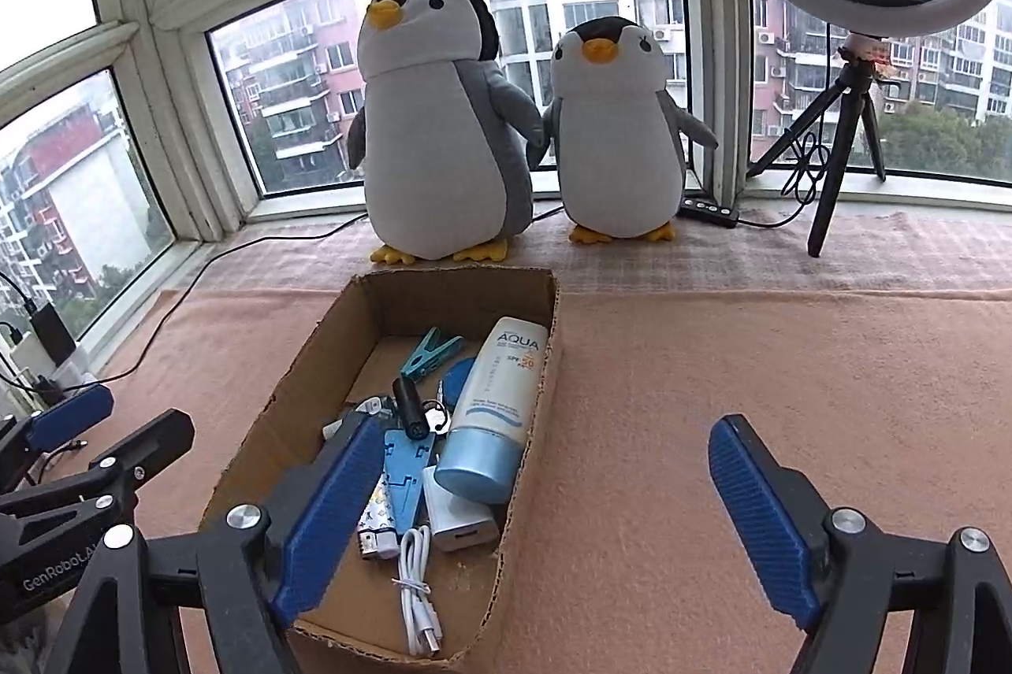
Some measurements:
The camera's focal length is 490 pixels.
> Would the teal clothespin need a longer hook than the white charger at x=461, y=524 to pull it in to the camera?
yes
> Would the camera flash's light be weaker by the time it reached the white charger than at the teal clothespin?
no
